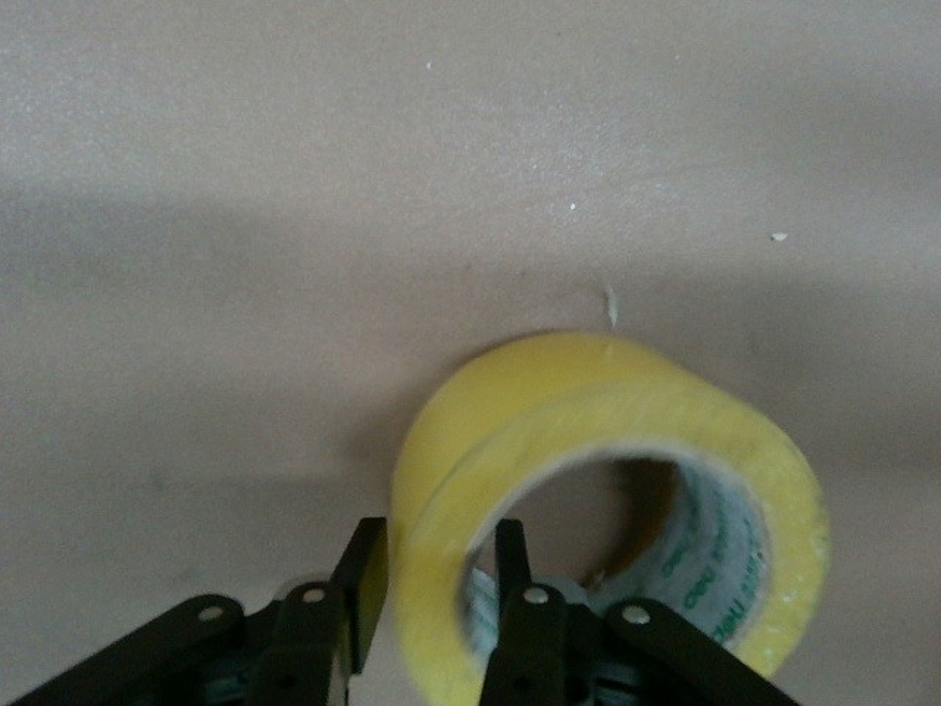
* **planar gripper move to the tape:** 8.2 cm right, 0.9 cm up
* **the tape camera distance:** 15.5 cm
